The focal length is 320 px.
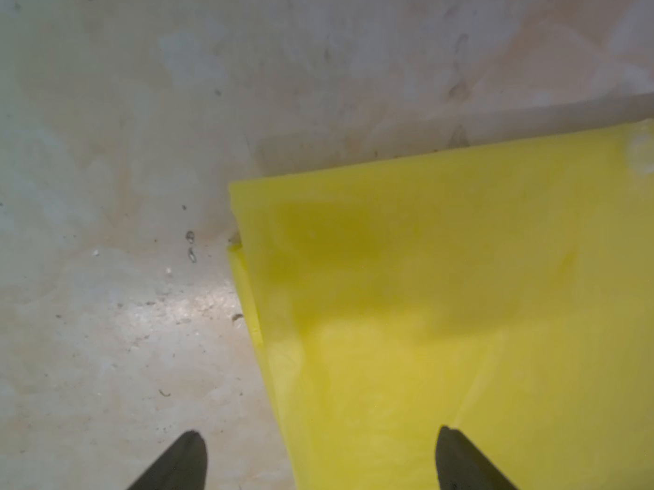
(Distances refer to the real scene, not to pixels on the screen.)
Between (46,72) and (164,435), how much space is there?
0.481ft

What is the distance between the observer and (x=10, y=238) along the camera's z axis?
11.0 centimetres

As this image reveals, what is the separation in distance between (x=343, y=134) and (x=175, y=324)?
0.098 metres

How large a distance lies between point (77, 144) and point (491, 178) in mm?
138

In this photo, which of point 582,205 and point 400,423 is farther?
point 400,423

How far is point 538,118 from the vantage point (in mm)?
114

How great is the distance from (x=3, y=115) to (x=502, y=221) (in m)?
0.167

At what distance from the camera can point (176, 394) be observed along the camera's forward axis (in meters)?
0.142

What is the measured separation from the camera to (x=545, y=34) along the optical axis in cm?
10.5

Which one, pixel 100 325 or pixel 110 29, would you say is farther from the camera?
pixel 100 325

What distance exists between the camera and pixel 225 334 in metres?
0.133

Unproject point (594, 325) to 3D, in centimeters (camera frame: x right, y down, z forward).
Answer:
(11.3, 3.2, 13.3)

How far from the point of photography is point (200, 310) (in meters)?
0.128

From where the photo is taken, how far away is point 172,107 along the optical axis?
0.332 ft

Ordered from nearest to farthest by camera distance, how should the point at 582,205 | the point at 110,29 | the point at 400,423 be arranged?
the point at 110,29, the point at 582,205, the point at 400,423

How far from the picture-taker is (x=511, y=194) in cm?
11.3

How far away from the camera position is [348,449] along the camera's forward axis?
139mm

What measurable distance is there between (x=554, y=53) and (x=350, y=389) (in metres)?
0.133

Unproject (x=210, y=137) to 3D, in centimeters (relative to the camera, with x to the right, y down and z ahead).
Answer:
(-3.9, -3.3, 10.5)

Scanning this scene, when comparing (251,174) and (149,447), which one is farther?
(149,447)

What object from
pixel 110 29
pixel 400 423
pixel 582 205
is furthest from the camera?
pixel 400 423

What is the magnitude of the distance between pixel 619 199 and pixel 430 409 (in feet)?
0.345

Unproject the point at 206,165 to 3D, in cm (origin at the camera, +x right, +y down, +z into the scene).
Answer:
(-4.1, -2.5, 10.8)
